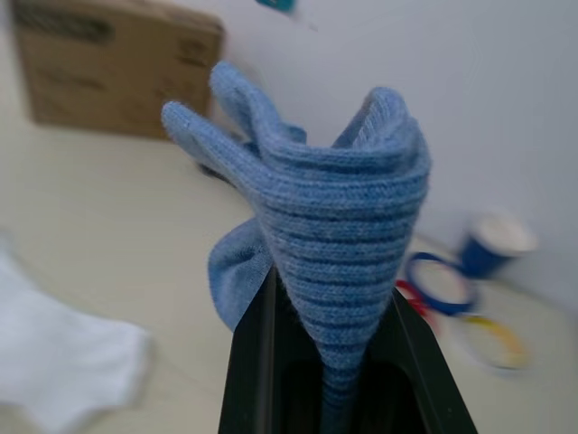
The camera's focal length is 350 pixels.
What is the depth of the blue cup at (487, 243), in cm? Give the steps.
Physical span ≈ 10.4 cm
Opposite edges: (460, 259), (522, 224)
Span in the image = √((522 − 460)² + (259 − 224)²) = 71 px
Distance = focal length × physical span / span in the image = 350 × 10.4 / 71 = 51.3 cm
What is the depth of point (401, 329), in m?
0.065
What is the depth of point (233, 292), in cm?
10.9
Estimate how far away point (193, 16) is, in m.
0.503
